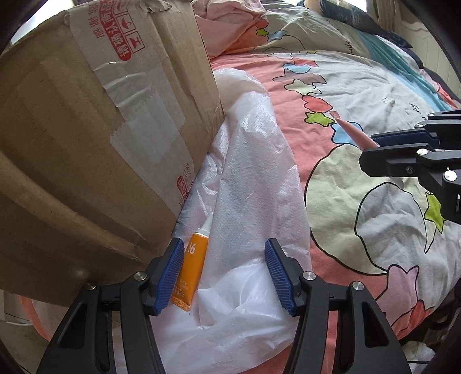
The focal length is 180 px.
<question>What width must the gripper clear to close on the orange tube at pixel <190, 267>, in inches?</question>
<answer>Just about 0.6in.</answer>
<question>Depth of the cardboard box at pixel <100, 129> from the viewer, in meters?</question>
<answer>Roughly 0.057m from the viewpoint.</answer>
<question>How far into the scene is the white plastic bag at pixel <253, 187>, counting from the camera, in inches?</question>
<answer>It's 4.8in away.</answer>
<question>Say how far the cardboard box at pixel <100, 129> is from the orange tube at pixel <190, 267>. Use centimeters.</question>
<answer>Straight line: 9.7cm.</answer>
